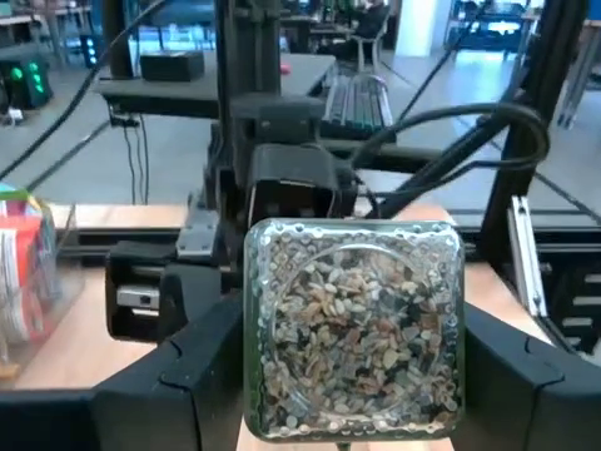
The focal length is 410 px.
What's the range from the camera to the spot at (15, 115), in inches? 145.7 inches.
What's the range from the camera to the spot at (377, 98), in inches? 39.7 inches.
What's the range from the camera to the spot at (49, 179), in inches? 108.2 inches.
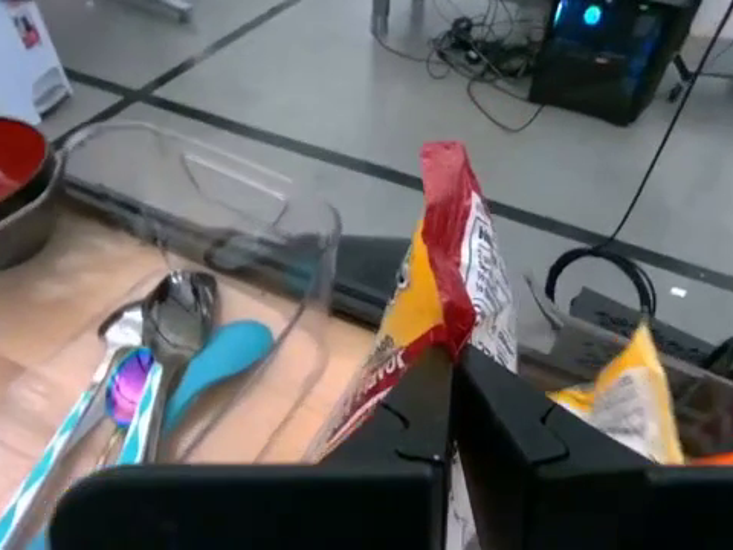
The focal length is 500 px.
What's the range from the camera to the spot at (655, 55), in inches? 71.8 inches.
What's the range from the camera to the spot at (655, 133), in inches? 77.7 inches.
What's the range from the camera to the spot at (657, 437), in inches? 5.6 inches.
